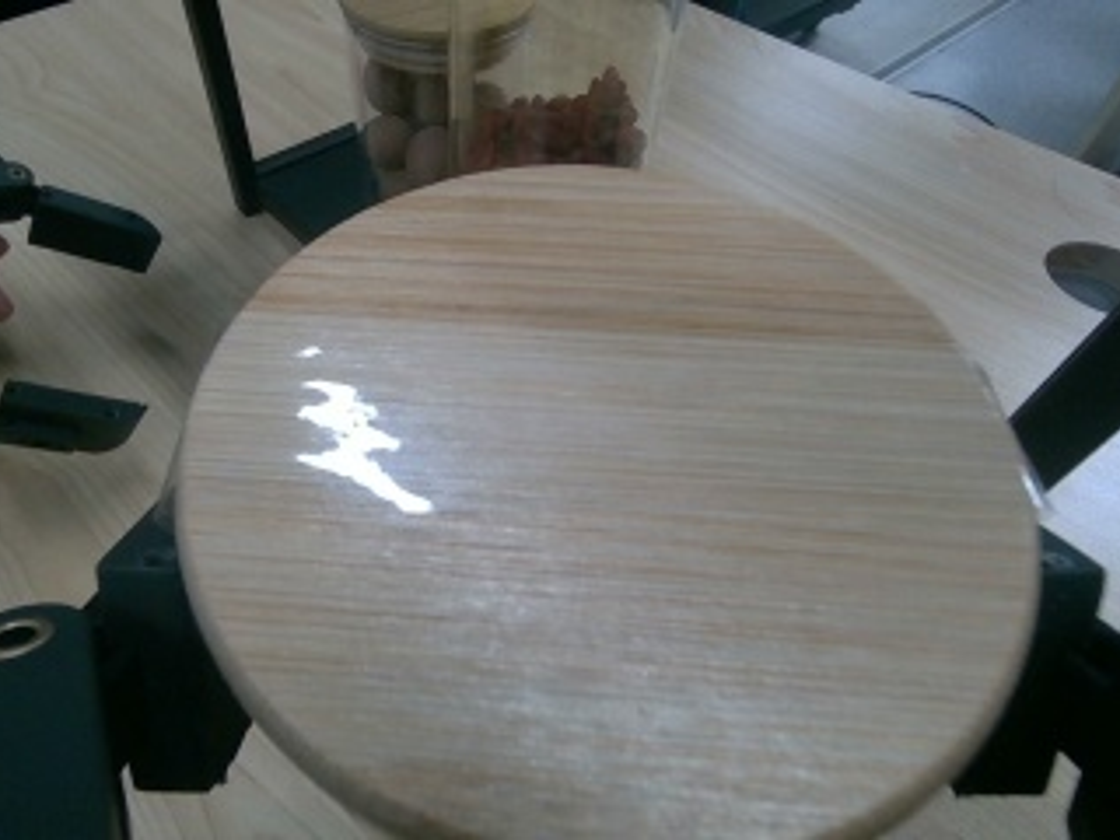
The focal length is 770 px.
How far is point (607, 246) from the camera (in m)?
0.09
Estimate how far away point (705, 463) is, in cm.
7.1
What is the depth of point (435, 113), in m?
0.26
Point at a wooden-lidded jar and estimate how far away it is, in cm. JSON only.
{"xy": [610, 481], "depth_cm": 7.0}
